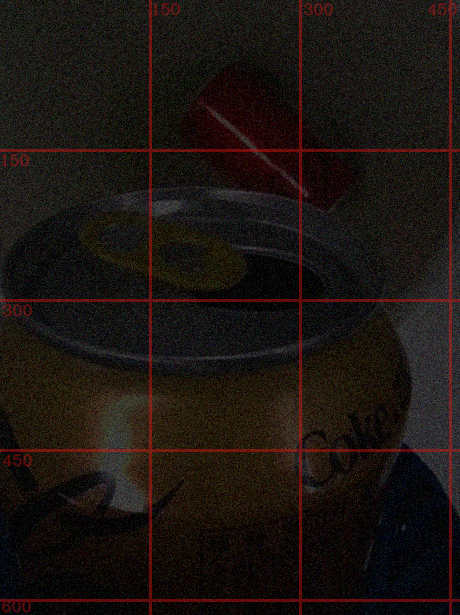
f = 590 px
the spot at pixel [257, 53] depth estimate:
0.368 meters
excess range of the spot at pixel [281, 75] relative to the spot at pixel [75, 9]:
0.134 meters
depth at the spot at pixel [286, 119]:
0.375 meters
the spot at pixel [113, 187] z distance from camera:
0.369 meters
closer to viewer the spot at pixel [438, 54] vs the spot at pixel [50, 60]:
the spot at pixel [438, 54]
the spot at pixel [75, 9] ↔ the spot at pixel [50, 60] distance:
0.027 meters
